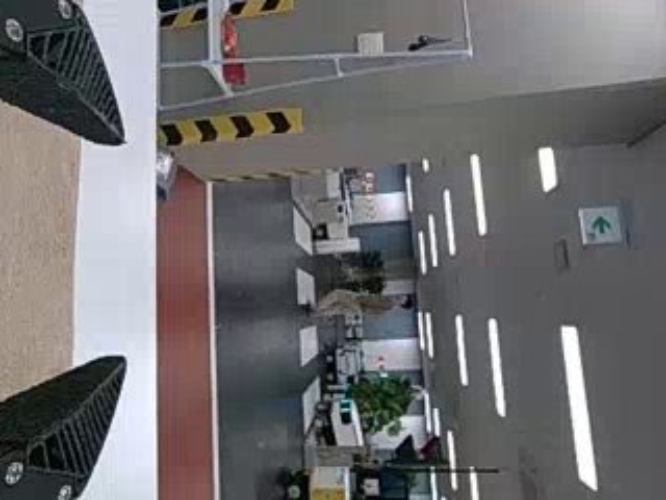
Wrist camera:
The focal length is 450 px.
Q: am i right that the spot at (x=259, y=290) is further from camera than the spot at (x=658, y=380)
A: Yes
Q: If I'm looking through this camera, how far away is the spot at (x=654, y=432) (metres)?
A: 2.82 metres
Q: Which is closest to the camera between the spot at (x=500, y=205) and the spot at (x=306, y=94)?
A: The spot at (x=306, y=94)
Q: Looking from the camera, how much further away is the spot at (x=469, y=286) than the spot at (x=296, y=461) (metres)?
A: 1.94 metres
Q: Could you tell me how far apart the spot at (x=306, y=94) and the spot at (x=259, y=290) really are (metres)?
A: 2.69 metres
